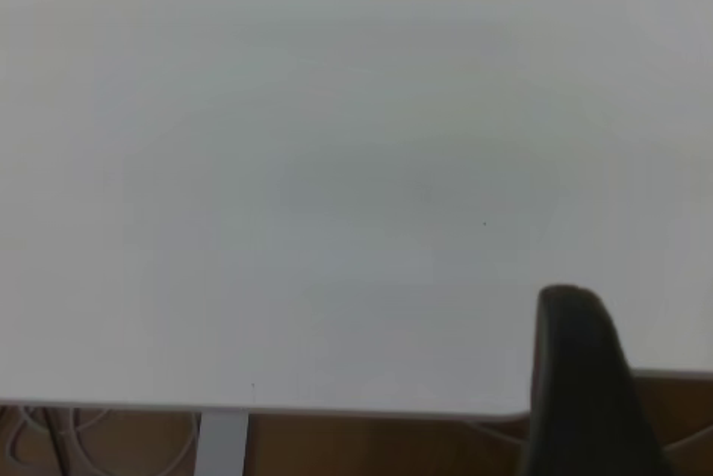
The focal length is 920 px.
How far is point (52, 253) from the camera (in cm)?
48.8
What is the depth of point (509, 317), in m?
0.473
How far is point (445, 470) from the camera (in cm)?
123.8
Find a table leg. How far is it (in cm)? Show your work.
Pixel: (221, 452)
Opposite edges: (196, 449), (245, 455)
Size in the image = sqrt((245 - 196)^2 + (455 - 449)^2) = 49 px
Real size ≈ 6.7 cm
Depth = focal length * real size / size in the image = 920 * 6.7 / 49 = 125.8 cm
